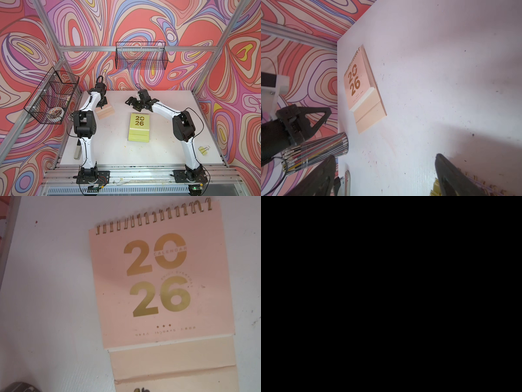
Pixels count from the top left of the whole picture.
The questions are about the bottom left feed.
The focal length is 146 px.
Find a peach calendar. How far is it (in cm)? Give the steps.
Location: (162, 288)
Edge pixels: (98, 312), (231, 297)
Size in pixels = √((231 - 98)² + (312 - 297)²) = 134 px
Real size ≈ 14.8 cm
Distance from the camera = focal length × real size / size in pixels = 146 × 14.8 / 134 = 16.1 cm
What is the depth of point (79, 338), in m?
0.20
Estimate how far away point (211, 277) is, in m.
0.15
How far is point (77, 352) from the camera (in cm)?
19.8
